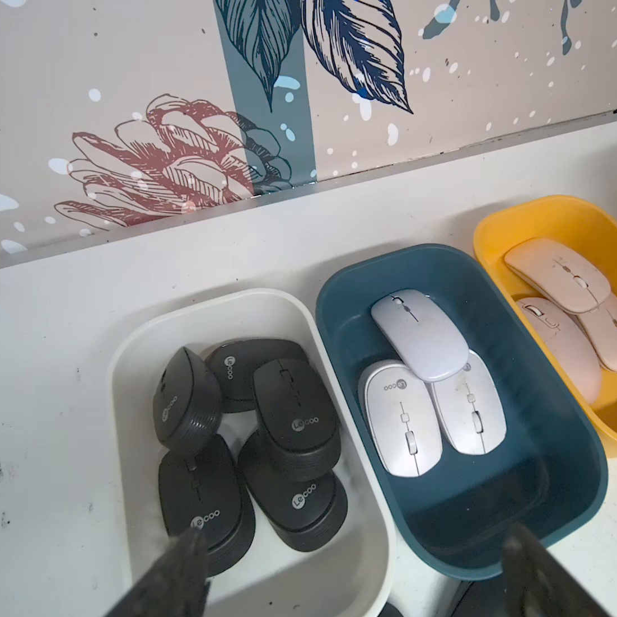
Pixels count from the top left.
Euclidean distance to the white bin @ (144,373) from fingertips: 11.1 inches
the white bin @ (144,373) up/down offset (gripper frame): 3.4 inches down
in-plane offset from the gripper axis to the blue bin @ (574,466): 6.8 inches right, 5.3 inches down
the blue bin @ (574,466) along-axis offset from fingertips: 6.1 inches
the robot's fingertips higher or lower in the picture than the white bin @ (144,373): lower
